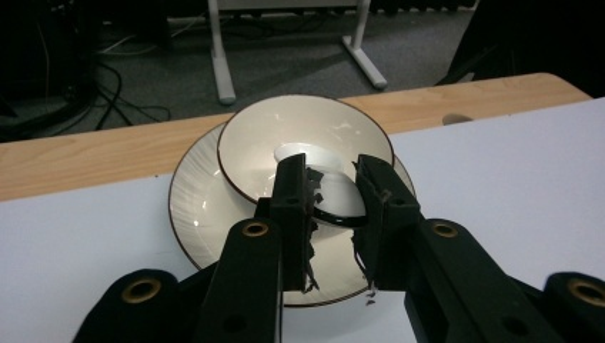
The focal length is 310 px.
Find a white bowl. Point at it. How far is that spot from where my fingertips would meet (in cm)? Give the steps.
Where the fingertips would meet: at (328, 192), depth: about 11.4 cm
White bowl: at (301, 119), depth: about 24.2 cm
Ahead = object depth - fingertip depth = 24.2 - 11.4 = 12.8 cm
Right of the fingertips: about -1.0 cm
Down from the fingertips: about -4.8 cm
Straight-line distance = sqrt(ahead^2 + right^2 + down^2) = sqrt(12.8^2 + (-1.0)^2 + (-4.8)^2) = 13.7 cm
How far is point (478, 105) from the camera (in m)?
0.417
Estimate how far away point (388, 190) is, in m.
0.084
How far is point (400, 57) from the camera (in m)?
1.730
